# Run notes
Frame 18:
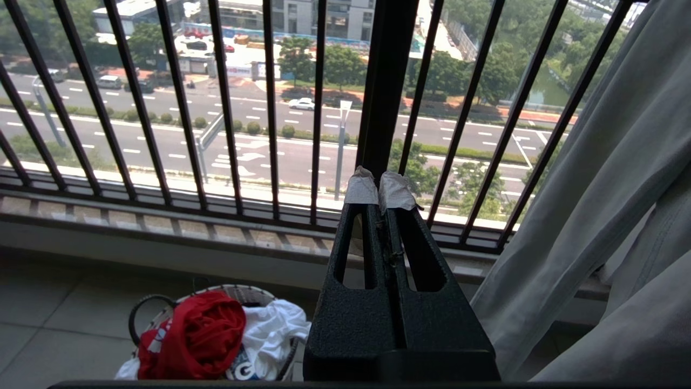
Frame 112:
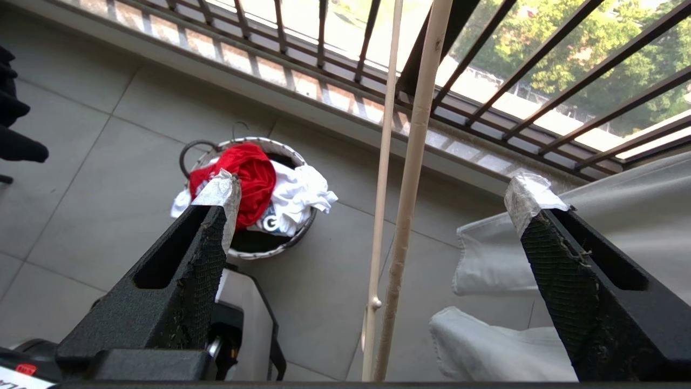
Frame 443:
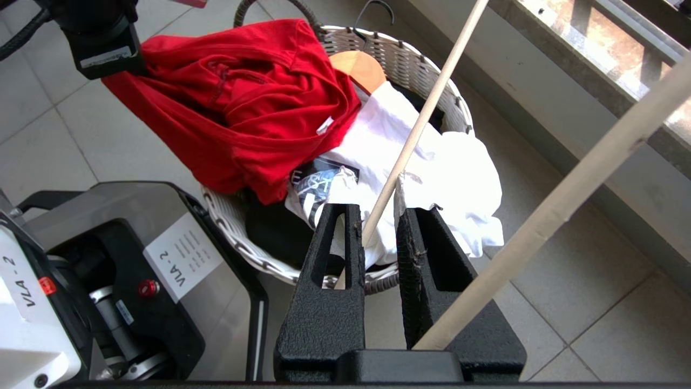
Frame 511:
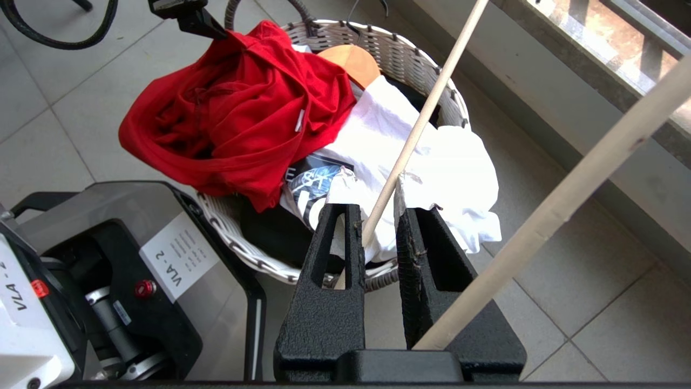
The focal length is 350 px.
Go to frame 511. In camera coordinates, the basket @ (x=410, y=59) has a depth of 18.6 inches.
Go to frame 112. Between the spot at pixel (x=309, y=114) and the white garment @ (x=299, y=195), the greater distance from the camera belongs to the spot at pixel (x=309, y=114).
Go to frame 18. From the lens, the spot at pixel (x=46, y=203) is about 49.6 inches away.
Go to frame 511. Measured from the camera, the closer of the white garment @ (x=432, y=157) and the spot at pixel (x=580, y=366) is the white garment @ (x=432, y=157).
